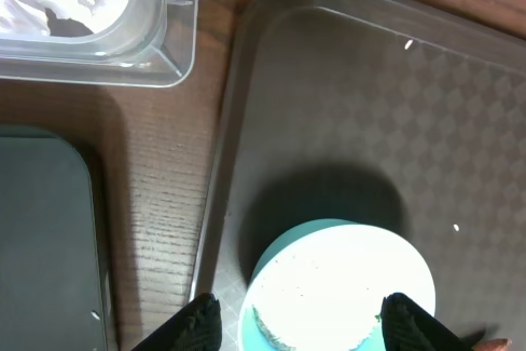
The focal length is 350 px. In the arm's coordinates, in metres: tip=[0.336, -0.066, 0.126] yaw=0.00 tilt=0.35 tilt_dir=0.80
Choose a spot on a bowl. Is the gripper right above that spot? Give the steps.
Bowl: pixel (323, 233)
Going straight down, the gripper lands at: (245, 197)
Offset right in the picture ≈ 0.044 m
Offset up in the picture ≈ -0.018 m
Picture right, in the arm's axes = (cos(yaw), sin(yaw)) = (cos(0.00), sin(0.00)) = (1.000, 0.000)
Picture up, in the arm's axes = (-sin(yaw), cos(yaw)) = (0.000, 1.000)
Move = offset right * picture right + offset up * picture up = 0.044 * (1.000, 0.000) + (-0.018) * (0.000, 1.000) = (0.044, -0.018) m
New position = tip + move = (0.336, -0.066) + (0.044, -0.018) = (0.380, -0.084) m
Distance to move = sqrt(0.044^2 + (-0.018)^2) = 0.048 m
Lined up (within 0.02 m)? 0.048 >= 0.02, so no
